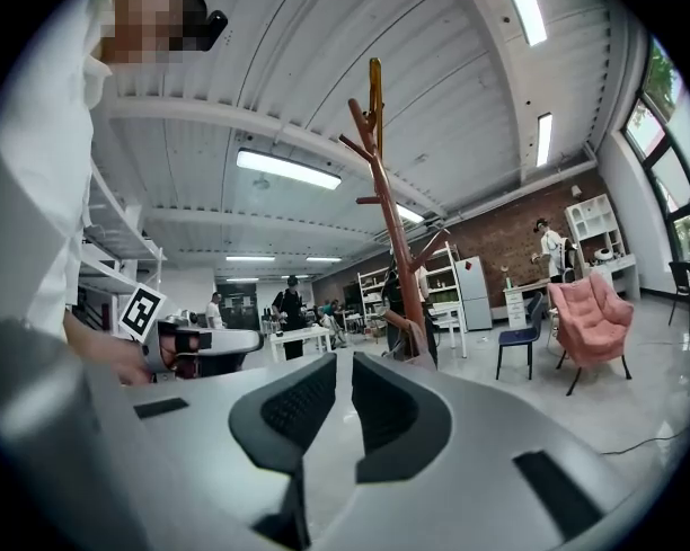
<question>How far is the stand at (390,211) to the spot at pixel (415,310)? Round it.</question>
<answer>approx 21 cm</answer>
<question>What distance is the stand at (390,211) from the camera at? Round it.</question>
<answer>Approximately 34 cm.</answer>
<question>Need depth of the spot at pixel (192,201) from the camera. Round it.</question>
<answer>Approximately 200 cm.</answer>
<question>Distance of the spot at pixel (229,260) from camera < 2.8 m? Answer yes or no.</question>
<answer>no</answer>
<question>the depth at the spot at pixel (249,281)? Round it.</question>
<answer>I'd say 483 cm.</answer>
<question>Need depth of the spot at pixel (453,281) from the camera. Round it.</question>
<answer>349 cm.</answer>
